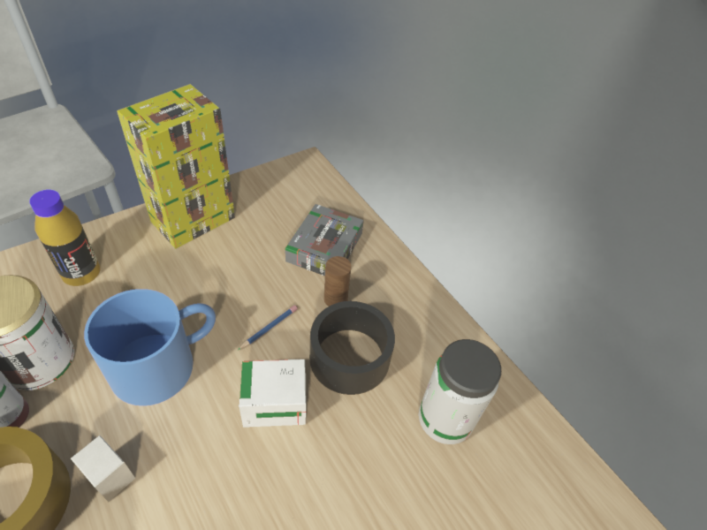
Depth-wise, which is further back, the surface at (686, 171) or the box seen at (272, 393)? the surface at (686, 171)
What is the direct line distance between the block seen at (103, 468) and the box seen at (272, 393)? 16.2 cm
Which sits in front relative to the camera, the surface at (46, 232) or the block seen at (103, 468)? the block seen at (103, 468)
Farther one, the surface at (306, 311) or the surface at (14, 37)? the surface at (14, 37)
